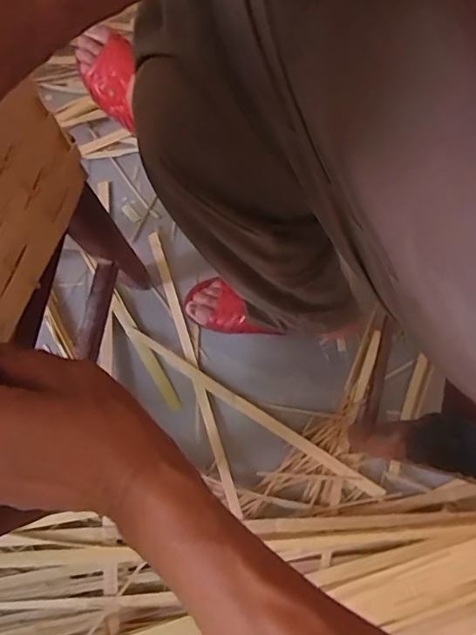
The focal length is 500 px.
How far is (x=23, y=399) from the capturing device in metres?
0.25

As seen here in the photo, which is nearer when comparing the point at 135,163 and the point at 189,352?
the point at 189,352

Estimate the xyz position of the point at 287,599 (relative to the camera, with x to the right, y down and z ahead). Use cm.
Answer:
(2.1, 12.1, 21.6)

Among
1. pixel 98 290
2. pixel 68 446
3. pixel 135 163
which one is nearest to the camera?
pixel 68 446

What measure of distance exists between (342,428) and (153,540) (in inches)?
19.91

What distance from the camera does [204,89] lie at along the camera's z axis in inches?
12.90

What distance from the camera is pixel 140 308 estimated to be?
744mm

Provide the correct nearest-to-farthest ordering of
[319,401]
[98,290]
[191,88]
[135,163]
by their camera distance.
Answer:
[191,88]
[98,290]
[319,401]
[135,163]

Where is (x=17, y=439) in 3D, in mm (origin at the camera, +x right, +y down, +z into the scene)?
(-104, 58, 238)

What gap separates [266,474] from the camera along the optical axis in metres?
0.69

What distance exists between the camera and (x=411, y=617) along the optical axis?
2.020 ft

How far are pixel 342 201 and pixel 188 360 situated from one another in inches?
18.10

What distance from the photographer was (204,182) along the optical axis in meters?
0.34

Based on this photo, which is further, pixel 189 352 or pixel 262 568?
pixel 189 352

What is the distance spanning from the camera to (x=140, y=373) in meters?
0.72

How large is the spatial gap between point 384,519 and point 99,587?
0.38 meters

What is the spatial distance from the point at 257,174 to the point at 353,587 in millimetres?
520

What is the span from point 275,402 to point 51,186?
1.530ft

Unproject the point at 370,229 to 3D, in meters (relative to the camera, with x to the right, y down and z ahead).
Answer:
(0.075, -0.050, 0.286)

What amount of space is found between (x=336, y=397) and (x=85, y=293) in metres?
0.40

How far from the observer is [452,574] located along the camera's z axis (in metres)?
0.62

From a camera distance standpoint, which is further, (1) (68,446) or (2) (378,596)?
(2) (378,596)

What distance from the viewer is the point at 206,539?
231mm
